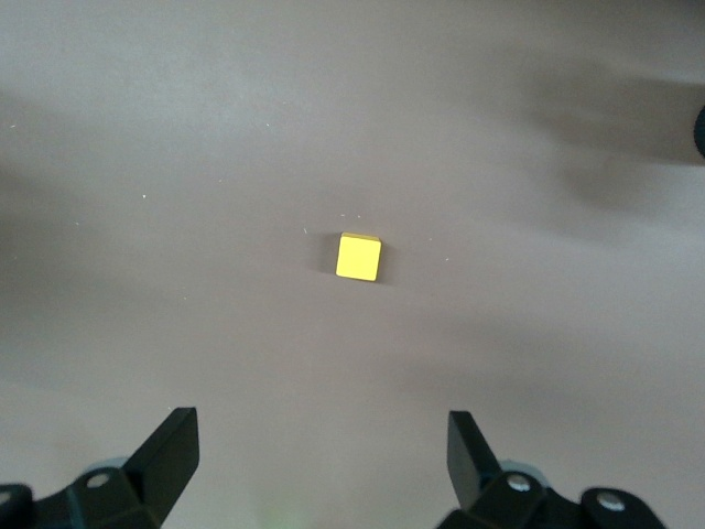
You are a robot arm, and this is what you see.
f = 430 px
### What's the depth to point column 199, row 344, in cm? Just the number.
60.1

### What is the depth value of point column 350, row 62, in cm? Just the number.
52.7

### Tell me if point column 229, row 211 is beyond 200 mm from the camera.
yes

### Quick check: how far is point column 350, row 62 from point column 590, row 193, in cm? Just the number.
35.0

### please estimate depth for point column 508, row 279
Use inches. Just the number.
22.6

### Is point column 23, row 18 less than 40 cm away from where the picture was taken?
no

